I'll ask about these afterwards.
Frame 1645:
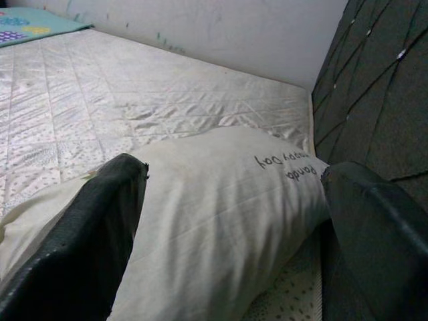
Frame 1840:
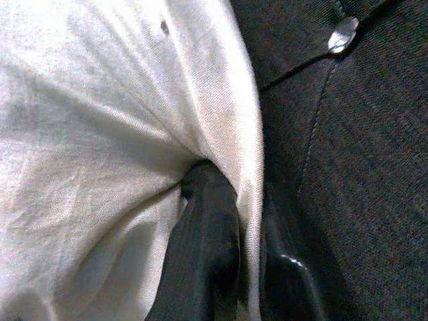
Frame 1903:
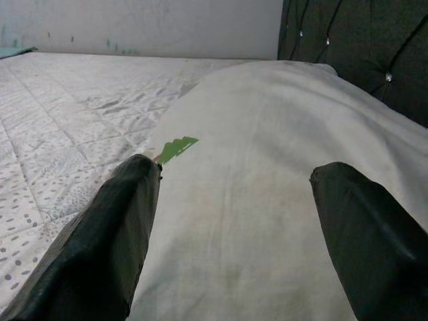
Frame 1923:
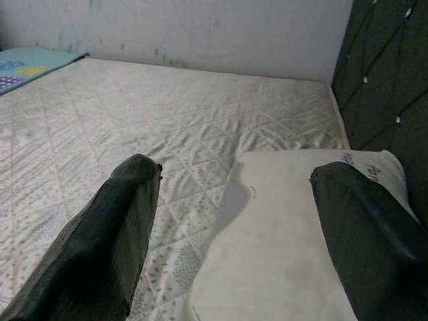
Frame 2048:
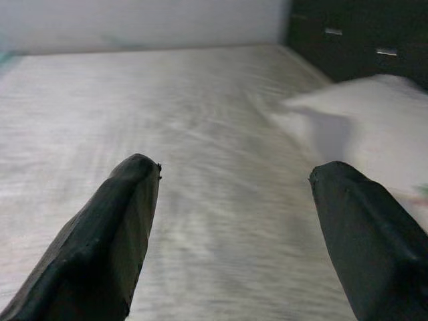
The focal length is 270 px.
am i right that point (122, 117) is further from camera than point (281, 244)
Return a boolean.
true
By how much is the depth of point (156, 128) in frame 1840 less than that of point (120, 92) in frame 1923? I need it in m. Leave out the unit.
0.968
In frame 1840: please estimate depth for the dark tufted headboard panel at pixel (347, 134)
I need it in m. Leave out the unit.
0.078
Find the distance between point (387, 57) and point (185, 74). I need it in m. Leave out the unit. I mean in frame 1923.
0.803
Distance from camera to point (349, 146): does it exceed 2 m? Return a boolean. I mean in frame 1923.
false
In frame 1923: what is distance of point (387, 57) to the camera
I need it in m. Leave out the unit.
0.626
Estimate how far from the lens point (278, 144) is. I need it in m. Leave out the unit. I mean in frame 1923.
0.784
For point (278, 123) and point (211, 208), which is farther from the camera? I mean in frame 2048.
point (278, 123)
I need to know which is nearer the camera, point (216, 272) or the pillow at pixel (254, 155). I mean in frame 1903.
point (216, 272)
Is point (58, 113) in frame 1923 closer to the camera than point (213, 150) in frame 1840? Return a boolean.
false
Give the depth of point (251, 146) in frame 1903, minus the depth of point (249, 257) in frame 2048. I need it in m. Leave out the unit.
-0.241
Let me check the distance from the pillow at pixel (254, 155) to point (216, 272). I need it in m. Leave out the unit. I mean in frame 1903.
0.090
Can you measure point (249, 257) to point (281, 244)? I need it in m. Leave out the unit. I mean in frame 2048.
0.065
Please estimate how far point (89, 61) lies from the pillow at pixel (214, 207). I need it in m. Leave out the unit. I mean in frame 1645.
1.002
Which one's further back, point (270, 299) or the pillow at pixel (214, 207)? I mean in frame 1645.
point (270, 299)
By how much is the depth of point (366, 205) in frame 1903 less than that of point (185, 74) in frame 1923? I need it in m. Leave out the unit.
1.147
